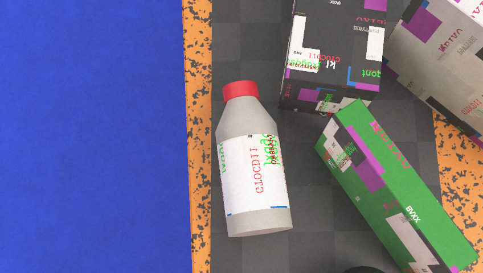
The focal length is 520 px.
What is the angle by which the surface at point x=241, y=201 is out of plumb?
Approximately 61 degrees
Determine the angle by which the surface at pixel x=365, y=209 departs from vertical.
Approximately 0 degrees
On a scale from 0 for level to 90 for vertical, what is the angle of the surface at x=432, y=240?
Approximately 1 degree
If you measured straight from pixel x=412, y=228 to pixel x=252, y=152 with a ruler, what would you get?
Approximately 13.0 centimeters
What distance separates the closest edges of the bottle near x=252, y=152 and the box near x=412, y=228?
Approximately 3.3 centimeters
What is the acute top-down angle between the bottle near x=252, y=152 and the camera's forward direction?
Approximately 9 degrees
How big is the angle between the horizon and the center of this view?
Approximately 75 degrees
